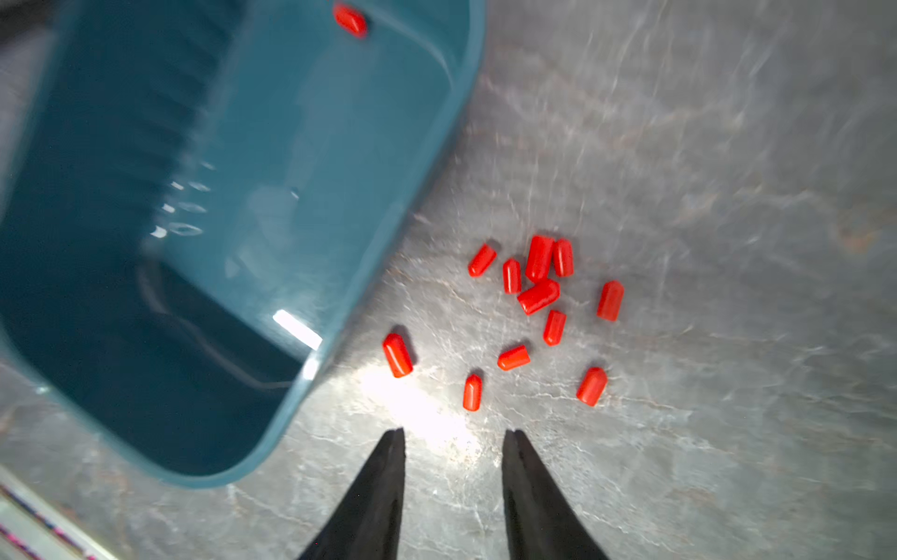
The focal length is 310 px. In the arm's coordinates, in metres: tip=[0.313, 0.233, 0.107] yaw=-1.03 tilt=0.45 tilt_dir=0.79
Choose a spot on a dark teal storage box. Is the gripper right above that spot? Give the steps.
Dark teal storage box: pixel (235, 141)
Going straight down, the gripper lands at: (469, 362)
Error right in the image ≈ -0.143 m
Error up in the image ≈ 0.122 m
Image right, in the arm's axes = (cos(yaw), sin(yaw)) = (cos(-1.03), sin(-1.03)) = (0.515, -0.857)
Image up, in the arm's axes = (-sin(yaw), cos(yaw)) = (0.857, 0.515)
Move = error right × image right + error up × image up = -0.143 × (0.515, -0.857) + 0.122 × (0.857, 0.515) = (0.031, 0.185) m
New position = tip + move = (0.313, 0.233) + (0.031, 0.185) = (0.344, 0.418) m
Distance to move = √(0.031² + 0.185²) = 0.188 m
Lined up (within 0.02 m)? 0.188 ≥ 0.02, so no
